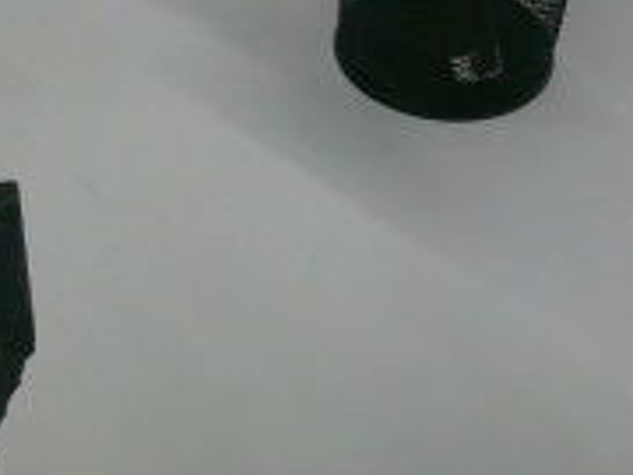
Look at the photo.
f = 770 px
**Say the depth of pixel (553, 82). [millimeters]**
about 280 millimeters

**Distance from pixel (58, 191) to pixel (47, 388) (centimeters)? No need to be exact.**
about 7 centimeters

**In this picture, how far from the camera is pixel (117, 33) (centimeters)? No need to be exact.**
about 30 centimeters

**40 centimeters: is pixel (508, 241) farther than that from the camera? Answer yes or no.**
no

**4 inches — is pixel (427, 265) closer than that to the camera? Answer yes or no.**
no

